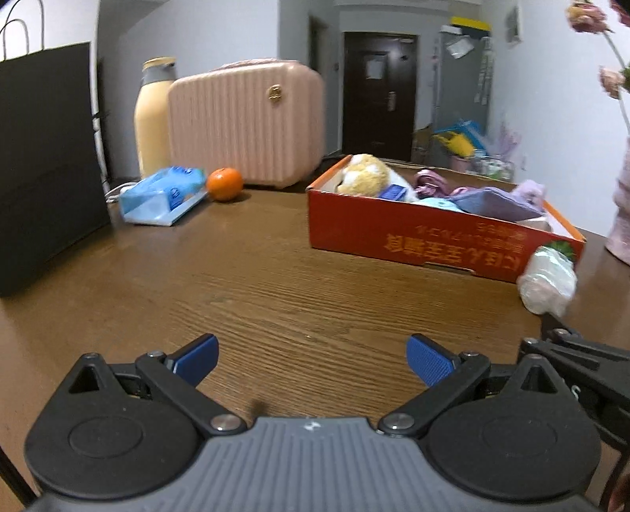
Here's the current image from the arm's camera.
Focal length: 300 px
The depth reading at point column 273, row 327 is 23.0cm.
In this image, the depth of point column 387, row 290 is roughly 27.5cm.
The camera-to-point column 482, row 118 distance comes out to 233.9cm.
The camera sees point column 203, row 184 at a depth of 47.5cm.
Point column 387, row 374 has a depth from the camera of 18.9cm.
